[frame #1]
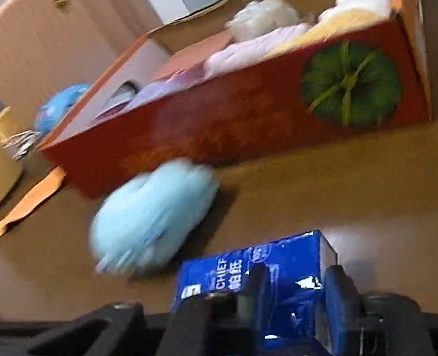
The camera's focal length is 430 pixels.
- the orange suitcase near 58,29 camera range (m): 0.59
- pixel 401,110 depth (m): 0.22
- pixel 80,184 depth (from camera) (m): 0.40
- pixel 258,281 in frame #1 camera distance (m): 0.12
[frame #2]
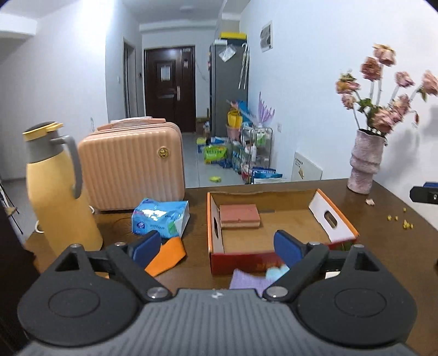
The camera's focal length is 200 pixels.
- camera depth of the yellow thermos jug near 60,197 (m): 0.31
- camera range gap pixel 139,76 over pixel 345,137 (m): 2.72
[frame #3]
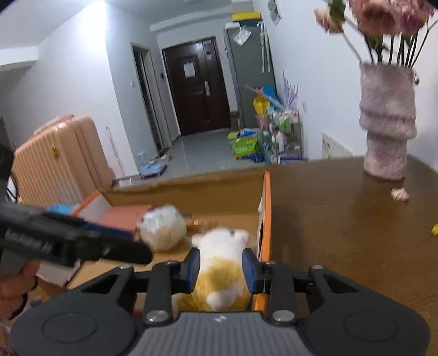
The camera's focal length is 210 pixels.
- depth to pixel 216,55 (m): 3.98
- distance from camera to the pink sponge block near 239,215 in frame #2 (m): 0.51
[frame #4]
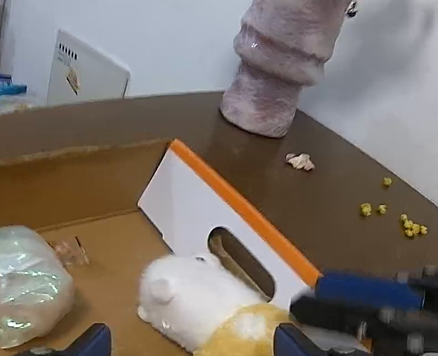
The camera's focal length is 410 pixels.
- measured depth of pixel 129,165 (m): 0.32
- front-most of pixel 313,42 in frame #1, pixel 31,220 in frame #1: pixel 313,42 in frame #1
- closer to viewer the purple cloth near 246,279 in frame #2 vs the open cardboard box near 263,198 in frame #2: purple cloth
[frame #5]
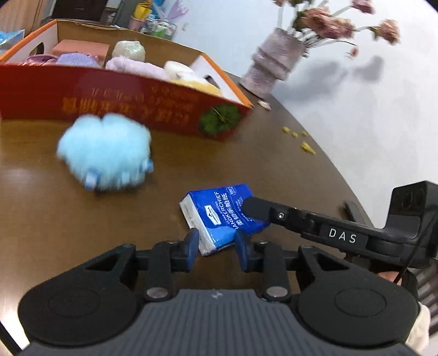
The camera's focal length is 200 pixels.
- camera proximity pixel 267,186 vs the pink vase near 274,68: pixel 267,186
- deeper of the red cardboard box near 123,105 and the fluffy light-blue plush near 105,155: red cardboard box
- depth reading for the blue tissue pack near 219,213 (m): 0.17
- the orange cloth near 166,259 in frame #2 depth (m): 0.40
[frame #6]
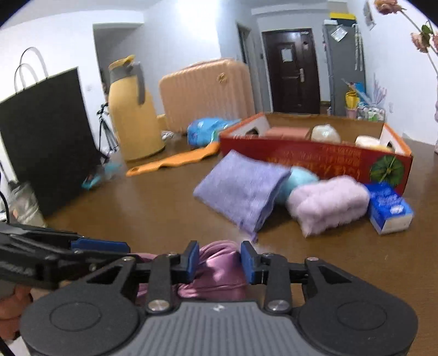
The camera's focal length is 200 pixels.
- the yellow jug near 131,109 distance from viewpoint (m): 0.49
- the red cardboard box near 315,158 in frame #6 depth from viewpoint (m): 0.28
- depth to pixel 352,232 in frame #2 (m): 0.38
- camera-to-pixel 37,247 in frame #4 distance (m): 0.20
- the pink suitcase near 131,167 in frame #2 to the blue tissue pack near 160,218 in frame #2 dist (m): 0.16
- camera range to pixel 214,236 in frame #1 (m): 0.26
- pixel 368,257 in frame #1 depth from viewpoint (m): 0.18
